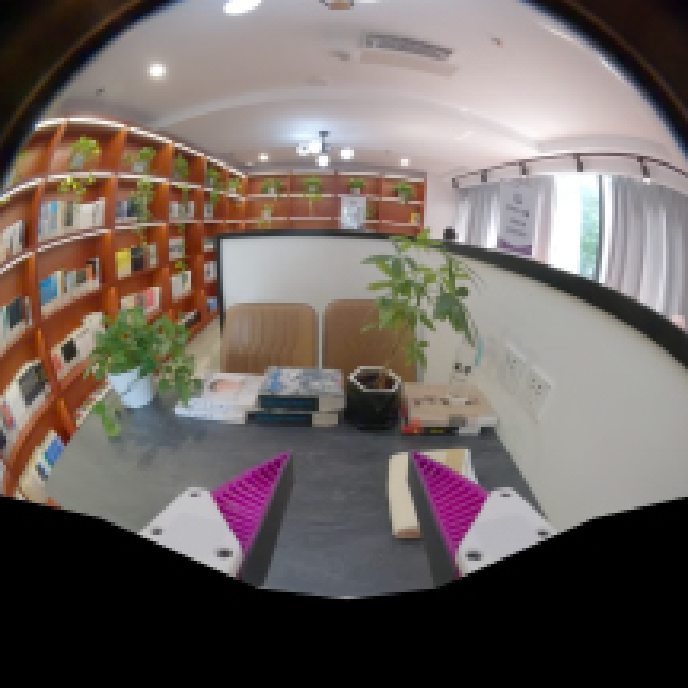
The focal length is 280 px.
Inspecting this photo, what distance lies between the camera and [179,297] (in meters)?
2.727

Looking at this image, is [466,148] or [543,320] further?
[466,148]

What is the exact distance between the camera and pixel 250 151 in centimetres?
295.9

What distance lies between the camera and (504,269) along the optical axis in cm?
61.3

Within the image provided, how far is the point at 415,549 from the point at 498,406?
0.440m

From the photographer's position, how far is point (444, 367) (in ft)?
3.522

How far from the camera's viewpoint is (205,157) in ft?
8.252

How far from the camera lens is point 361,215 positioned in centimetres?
155.4

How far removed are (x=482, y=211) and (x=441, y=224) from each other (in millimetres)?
1104

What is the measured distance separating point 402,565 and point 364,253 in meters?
1.548

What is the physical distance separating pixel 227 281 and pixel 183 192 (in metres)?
1.926

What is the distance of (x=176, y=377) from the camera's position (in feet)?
2.116

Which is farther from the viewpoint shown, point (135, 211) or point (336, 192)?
point (336, 192)

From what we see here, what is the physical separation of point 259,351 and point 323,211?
159.20 inches

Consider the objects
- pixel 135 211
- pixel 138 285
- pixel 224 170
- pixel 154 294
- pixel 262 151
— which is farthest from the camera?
pixel 224 170

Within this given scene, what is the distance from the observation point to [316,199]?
4.355 meters

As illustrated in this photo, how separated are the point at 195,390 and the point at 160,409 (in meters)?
0.140

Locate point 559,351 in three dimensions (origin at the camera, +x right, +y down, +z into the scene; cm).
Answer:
(42.2, 1.5, 42.6)

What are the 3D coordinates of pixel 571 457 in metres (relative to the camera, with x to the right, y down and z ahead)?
(0.422, 0.209, 0.347)

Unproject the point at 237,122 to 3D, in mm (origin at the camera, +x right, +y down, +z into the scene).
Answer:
(-1034, -2129, 1860)

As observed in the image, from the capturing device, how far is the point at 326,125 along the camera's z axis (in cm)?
219.0

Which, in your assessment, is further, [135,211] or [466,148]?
[466,148]

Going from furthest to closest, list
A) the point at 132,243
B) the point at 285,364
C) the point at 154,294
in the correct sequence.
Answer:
the point at 154,294, the point at 132,243, the point at 285,364
